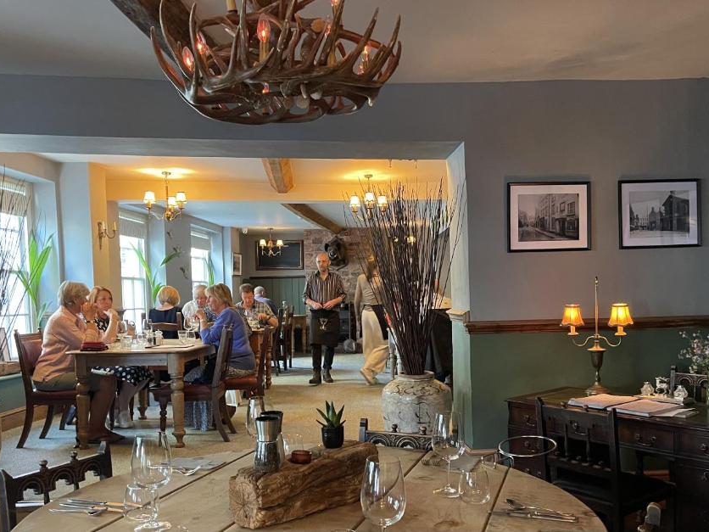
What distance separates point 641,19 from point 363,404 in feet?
14.6

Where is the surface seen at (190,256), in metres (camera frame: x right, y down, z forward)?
(-2.80, -0.16, 10.60)

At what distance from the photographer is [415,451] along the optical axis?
86.0 inches

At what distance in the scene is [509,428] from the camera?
11.7 ft

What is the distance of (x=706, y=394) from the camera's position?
127 inches

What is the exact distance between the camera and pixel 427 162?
6.61 metres

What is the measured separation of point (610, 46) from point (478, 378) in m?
2.11

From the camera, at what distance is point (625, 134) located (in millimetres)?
3864

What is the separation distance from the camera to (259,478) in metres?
1.57

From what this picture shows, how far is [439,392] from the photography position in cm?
355

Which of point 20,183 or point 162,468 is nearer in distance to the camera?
point 162,468

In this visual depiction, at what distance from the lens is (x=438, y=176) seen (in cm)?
750

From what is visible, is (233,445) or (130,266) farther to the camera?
(130,266)

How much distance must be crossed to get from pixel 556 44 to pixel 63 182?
5584 mm

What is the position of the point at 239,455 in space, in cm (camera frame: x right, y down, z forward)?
(-41, 68, 223)

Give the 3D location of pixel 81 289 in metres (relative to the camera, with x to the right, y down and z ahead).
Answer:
(-2.24, 0.20, 5.14)

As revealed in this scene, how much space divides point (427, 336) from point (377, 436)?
135 cm

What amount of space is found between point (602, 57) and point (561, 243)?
1.15m

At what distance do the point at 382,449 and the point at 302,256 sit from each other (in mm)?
11170

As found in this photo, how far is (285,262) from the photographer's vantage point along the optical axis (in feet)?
44.2

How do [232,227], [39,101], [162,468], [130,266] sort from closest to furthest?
[162,468] → [39,101] → [130,266] → [232,227]

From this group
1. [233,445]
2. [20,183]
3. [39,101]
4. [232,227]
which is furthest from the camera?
[232,227]

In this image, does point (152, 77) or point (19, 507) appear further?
point (152, 77)
